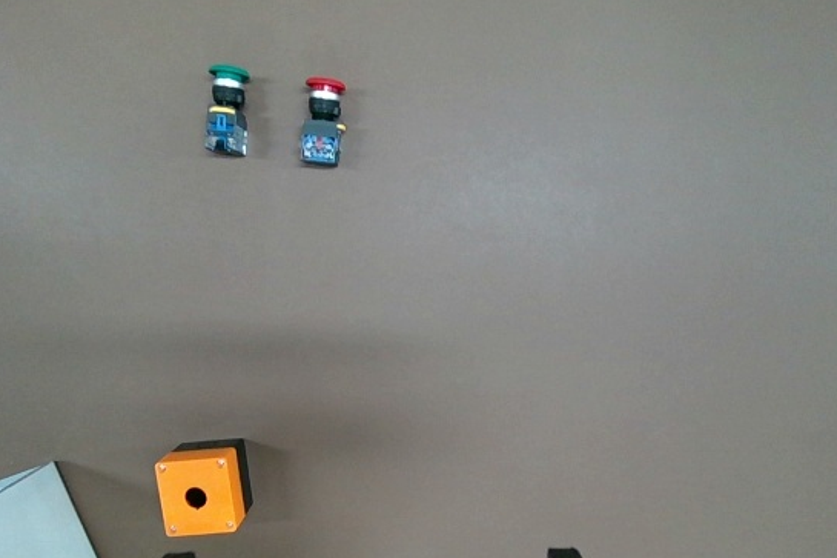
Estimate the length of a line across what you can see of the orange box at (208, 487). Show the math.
Actual span ≈ 8.7 cm
Edges: (158, 492), (249, 484)
Span in the image = √((249 − 158)² + (492 − 484)²) = 91 px
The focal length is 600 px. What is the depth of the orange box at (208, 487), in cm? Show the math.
Depth = focal length × actual span / span in the image = 600 × 8.7 / 91 = 57.4 cm
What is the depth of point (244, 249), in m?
0.610
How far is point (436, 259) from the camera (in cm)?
60.9
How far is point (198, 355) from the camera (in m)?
0.627
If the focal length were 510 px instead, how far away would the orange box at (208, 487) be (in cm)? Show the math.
Depth = focal length × actual span / span in the image = 510 × 8.7 / 91 = 48.8 cm
